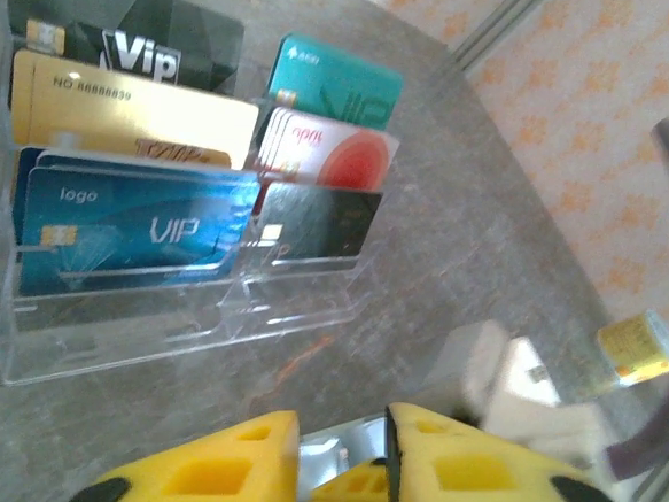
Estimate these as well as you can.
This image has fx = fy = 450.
camera distance: the spot at pixel (314, 91) less than the spot at pixel (363, 341)?
yes
How far away from the viewer does the spot at pixel (218, 378) sit? Answer in a sentence.
The estimated depth of the spot at pixel (218, 378) from the camera is 22.6 centimetres.
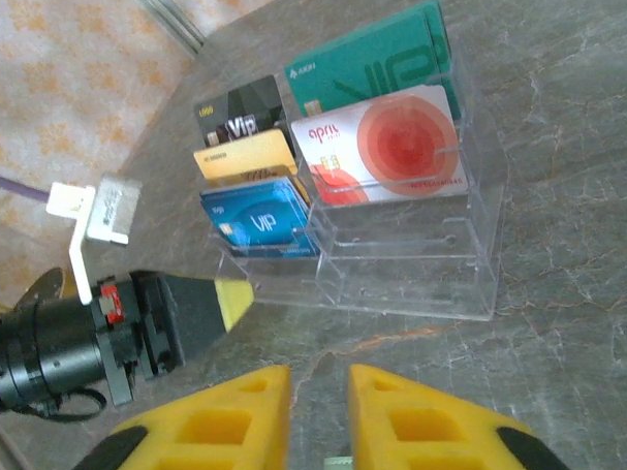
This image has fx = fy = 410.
camera distance: the spot at pixel (498, 8) less than the spot at pixel (506, 174)?
no
How far away from the viewer does the spot at pixel (342, 295) sit? Answer in a sentence.
The estimated depth of the spot at pixel (342, 295) from the camera is 27.3 centimetres.
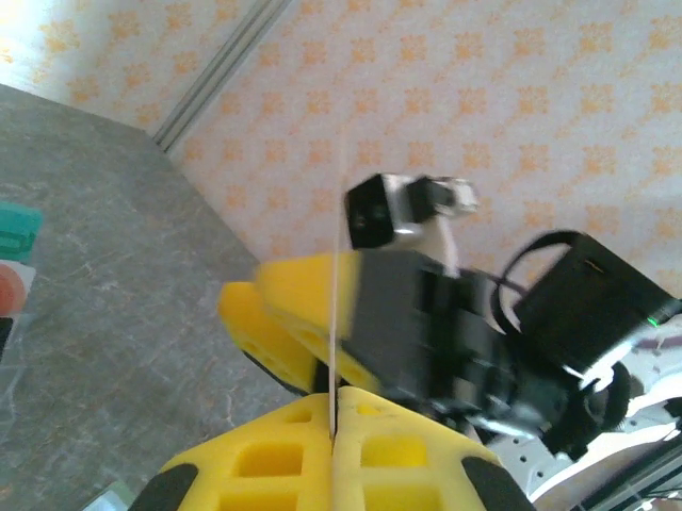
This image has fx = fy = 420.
camera distance: the spot at pixel (274, 243) less than the spot at pixel (662, 386)?
no
How far away from the viewer does the spot at pixel (79, 323) sit? Answer in a sentence.
The estimated depth of the spot at pixel (79, 323) from the camera is 38.2 centimetres.
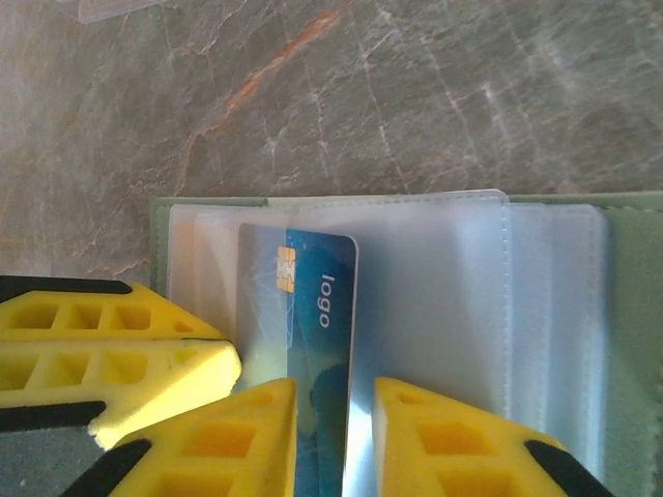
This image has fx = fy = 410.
camera distance: the spot at pixel (597, 366) less than the spot at pixel (84, 235)?
yes
How far away from the viewer does the spot at pixel (642, 476) sit? Answer in a sentence.
The estimated depth of the spot at pixel (642, 476) from the camera is 6.9 centimetres.
